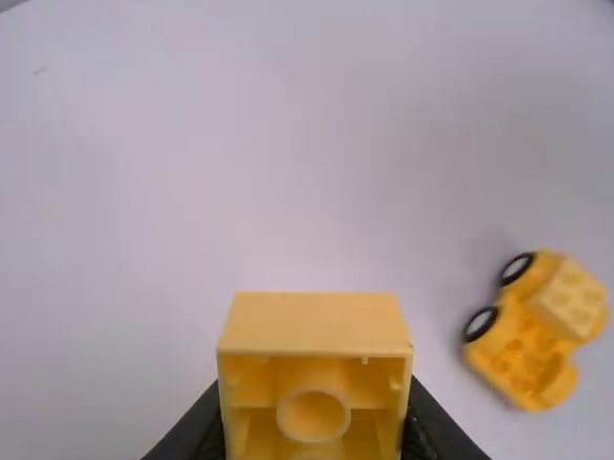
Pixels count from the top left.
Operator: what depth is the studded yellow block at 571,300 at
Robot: 23.1 centimetres.
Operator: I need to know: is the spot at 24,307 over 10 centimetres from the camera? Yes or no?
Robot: Yes.
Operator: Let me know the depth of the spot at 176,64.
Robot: 28.6 centimetres.
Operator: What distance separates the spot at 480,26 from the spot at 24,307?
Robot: 39.9 centimetres.
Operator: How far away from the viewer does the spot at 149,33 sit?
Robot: 29.2 centimetres.
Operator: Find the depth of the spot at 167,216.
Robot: 24.5 centimetres.
